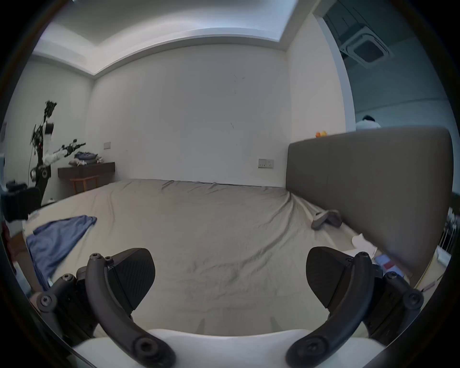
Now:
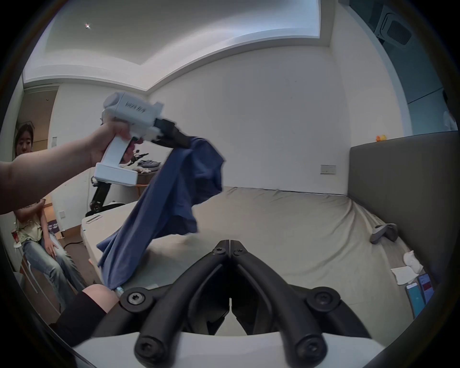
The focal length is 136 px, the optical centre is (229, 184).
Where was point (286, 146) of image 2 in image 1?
[225, 140]
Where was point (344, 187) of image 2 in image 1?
[282, 181]
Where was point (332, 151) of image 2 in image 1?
[271, 146]
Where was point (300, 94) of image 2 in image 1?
[246, 91]
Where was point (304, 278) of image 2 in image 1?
[242, 267]
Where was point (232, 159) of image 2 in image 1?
[169, 151]
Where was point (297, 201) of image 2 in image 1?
[234, 193]
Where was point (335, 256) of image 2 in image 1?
[274, 244]
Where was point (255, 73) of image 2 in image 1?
[206, 66]
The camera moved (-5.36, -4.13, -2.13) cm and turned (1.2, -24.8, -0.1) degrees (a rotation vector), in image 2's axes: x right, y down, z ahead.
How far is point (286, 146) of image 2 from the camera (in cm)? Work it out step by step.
In image 1: (225, 140)
Lens distortion: too large to triangulate
Depth ≈ 132.4 cm
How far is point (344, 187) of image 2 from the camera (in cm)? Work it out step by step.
In image 1: (282, 181)
Lens distortion: too large to triangulate
Depth ≈ 110.9 cm
